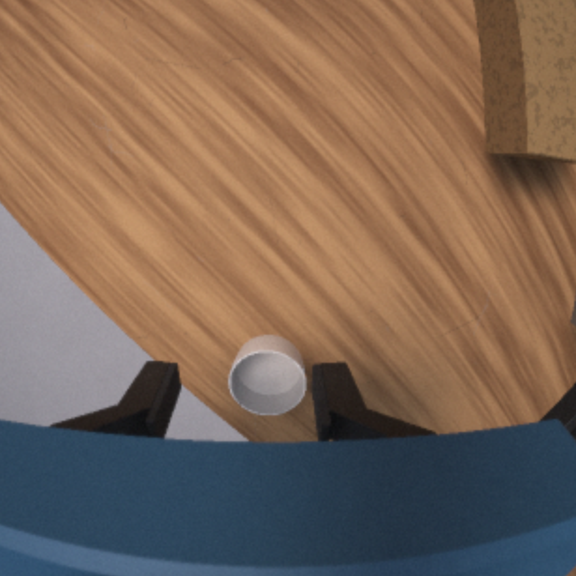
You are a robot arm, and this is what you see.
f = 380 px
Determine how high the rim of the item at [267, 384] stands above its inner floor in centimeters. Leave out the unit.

1.6

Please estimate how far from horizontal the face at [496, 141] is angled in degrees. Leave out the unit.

90

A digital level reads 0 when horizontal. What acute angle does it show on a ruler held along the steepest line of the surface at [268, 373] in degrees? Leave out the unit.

0

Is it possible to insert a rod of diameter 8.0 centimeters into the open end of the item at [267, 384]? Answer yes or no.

No.

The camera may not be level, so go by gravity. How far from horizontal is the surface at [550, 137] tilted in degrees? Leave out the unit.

0

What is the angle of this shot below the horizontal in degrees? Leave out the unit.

72

